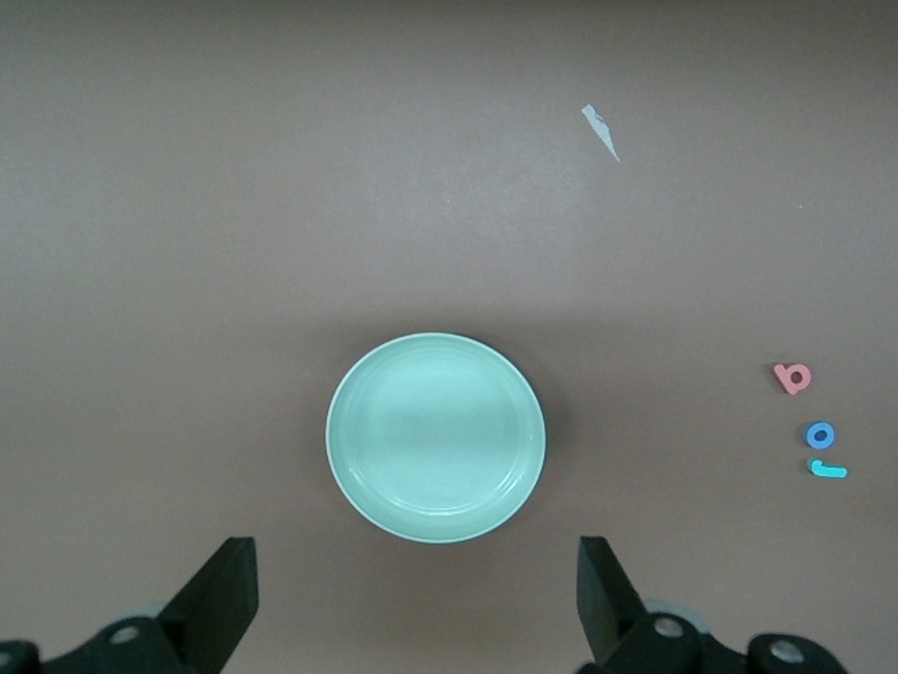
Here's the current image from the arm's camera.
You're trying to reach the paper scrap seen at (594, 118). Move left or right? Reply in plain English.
Right, that's it.
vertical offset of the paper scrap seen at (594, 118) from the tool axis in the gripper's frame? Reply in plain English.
The up/down move of the end effector in its own frame that lines it up with the paper scrap seen at (594, 118) is 0.227 m up.
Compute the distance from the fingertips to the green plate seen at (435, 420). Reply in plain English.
The green plate seen at (435, 420) is 0.348 m away.
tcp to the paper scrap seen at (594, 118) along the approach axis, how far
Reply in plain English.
Close to 0.319 m.
